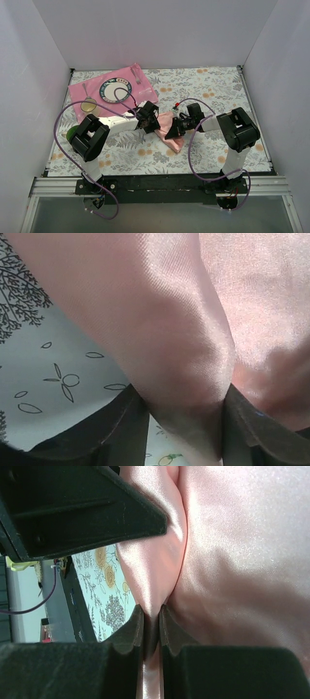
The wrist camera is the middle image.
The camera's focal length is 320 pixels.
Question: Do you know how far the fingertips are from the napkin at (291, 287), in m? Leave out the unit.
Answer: 0.07

